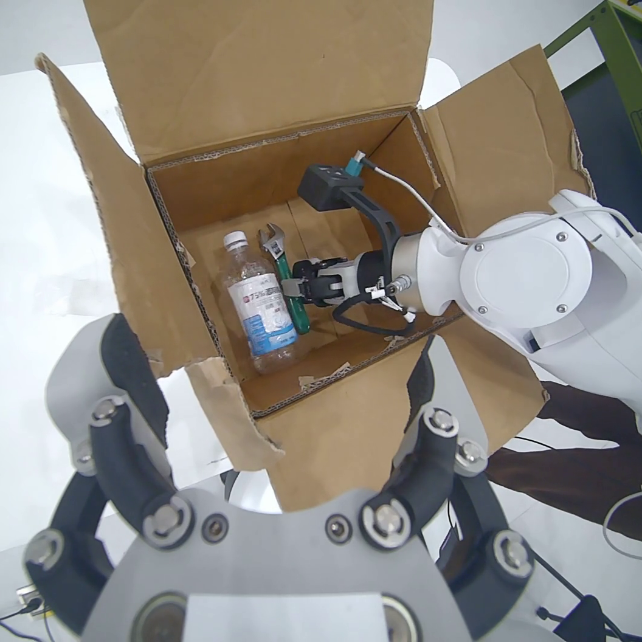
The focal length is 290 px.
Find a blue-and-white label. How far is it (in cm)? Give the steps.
Pixel: (256, 297)
Endpoints: (249, 277), (276, 349)
Size in pixels = sqrt((276 - 249)**2 + (349 - 277)**2) = 77 px
True size ~ 9.1 cm
Distance from the camera = focal length * true size / size in pixels = 290 * 9.1 / 77 = 34.3 cm
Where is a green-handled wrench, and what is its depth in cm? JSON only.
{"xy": [273, 241], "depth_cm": 39.6}
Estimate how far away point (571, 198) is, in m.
0.175
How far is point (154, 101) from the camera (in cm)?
21.1
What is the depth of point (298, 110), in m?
0.260
